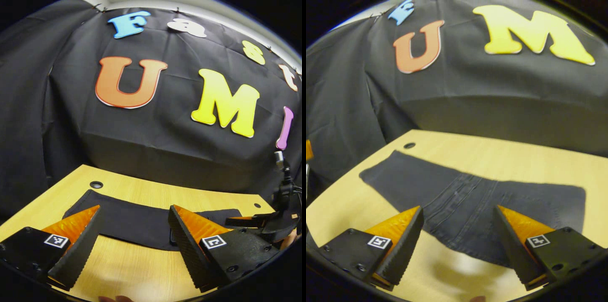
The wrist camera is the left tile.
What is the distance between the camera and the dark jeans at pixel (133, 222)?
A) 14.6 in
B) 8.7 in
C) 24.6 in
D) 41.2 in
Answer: A) 14.6 in
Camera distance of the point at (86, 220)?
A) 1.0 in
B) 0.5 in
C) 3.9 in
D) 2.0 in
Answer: C) 3.9 in
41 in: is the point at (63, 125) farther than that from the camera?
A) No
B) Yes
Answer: A) No
